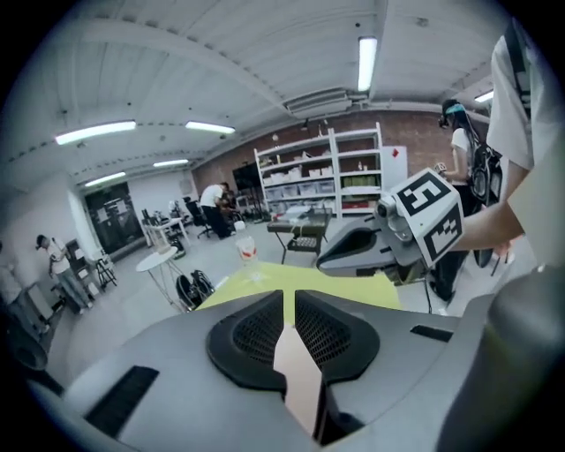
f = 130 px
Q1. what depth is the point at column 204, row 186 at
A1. Estimated at 554 cm.

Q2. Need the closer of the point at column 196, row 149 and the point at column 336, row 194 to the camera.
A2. Closer: the point at column 336, row 194

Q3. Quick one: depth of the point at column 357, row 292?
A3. 37 cm, roughly.

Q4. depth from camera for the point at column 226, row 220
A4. Estimated at 328 cm.

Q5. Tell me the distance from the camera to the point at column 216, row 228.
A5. 308 cm or so.

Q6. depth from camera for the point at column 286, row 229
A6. 133 cm, roughly.

